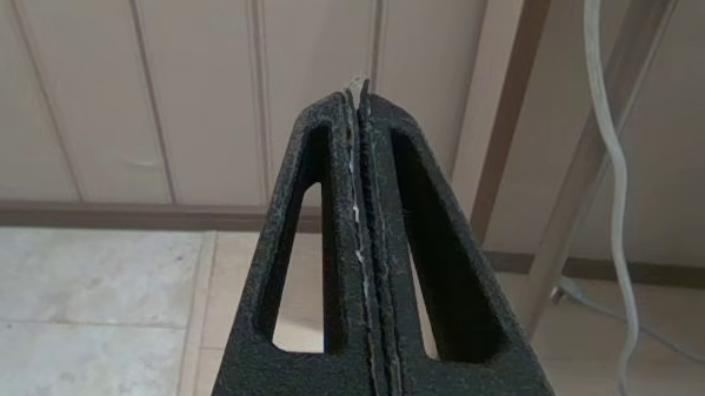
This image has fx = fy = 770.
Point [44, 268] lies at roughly 0.947 m from the camera.
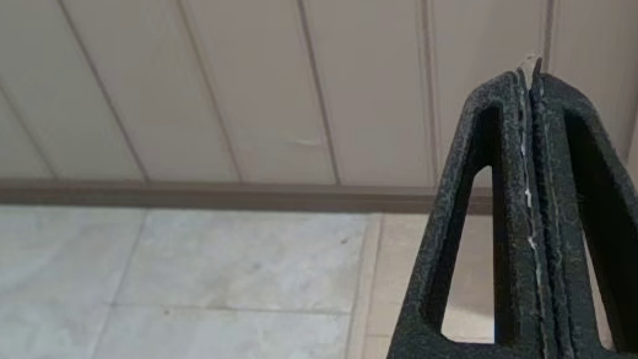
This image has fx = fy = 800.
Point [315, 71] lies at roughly 0.862 m from the camera.
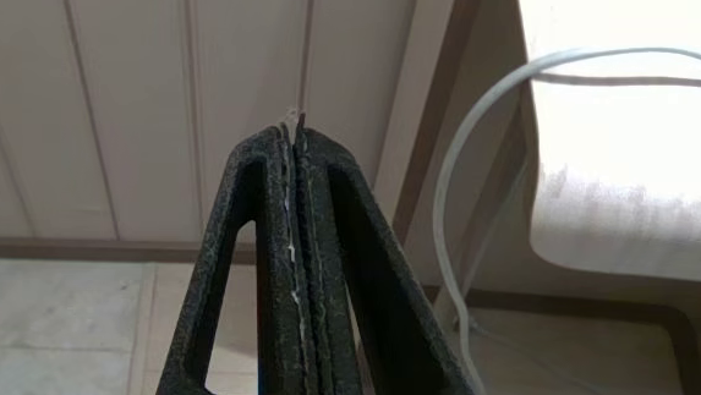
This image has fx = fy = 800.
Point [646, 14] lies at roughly 0.469 m from the camera.
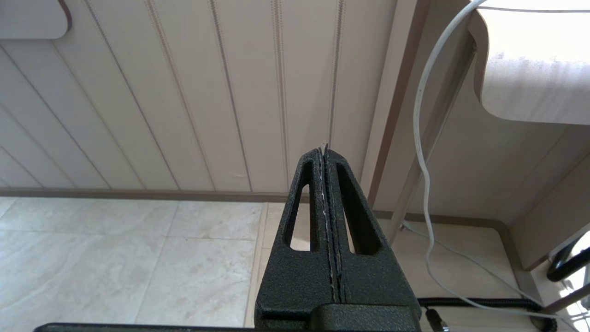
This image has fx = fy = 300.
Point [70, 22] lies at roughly 0.597 m from the camera.
